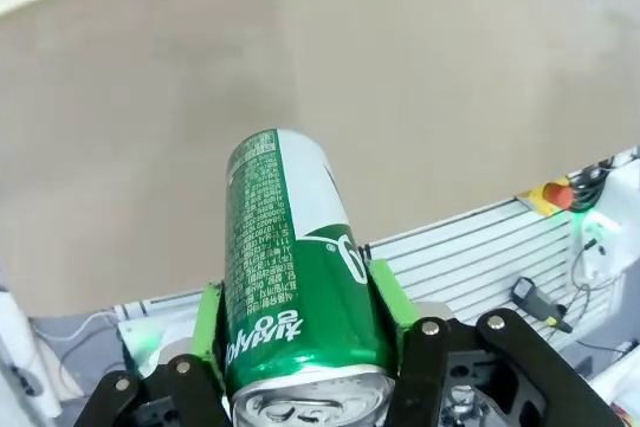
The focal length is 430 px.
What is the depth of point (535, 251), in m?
0.72
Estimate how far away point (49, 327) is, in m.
1.25
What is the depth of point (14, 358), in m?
1.20
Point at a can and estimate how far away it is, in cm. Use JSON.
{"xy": [309, 361], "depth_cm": 10.1}
